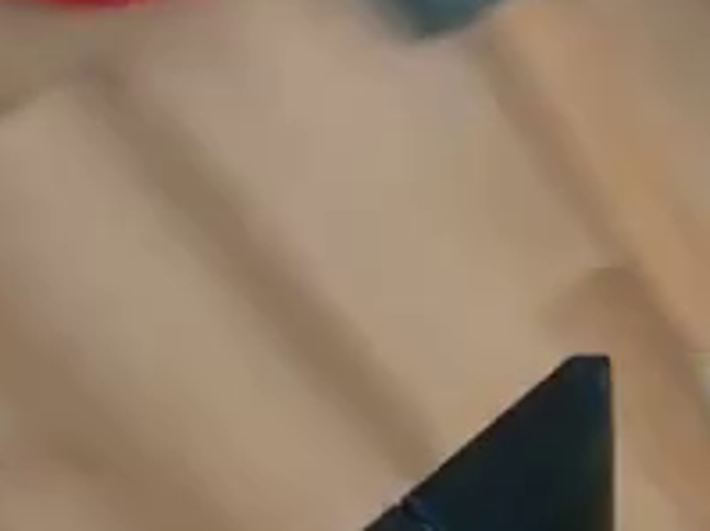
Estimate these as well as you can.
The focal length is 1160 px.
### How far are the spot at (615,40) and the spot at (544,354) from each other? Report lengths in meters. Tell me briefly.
The spot at (544,354) lies at a distance from the spot at (615,40) of about 0.093m.

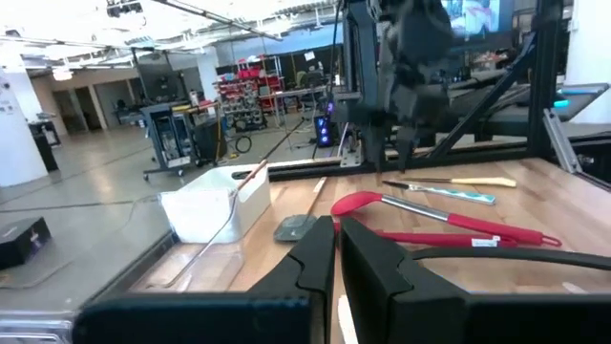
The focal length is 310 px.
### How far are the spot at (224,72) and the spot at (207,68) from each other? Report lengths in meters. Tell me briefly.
The spot at (207,68) lies at a distance from the spot at (224,72) of about 0.232m.

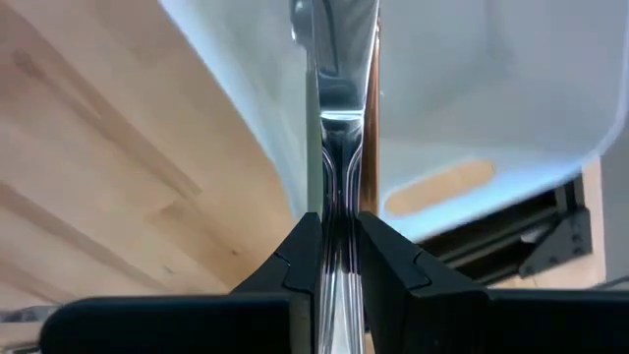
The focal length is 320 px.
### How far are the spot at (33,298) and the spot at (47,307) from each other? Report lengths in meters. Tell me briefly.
The spot at (47,307) lies at a distance from the spot at (33,298) of about 0.014m.

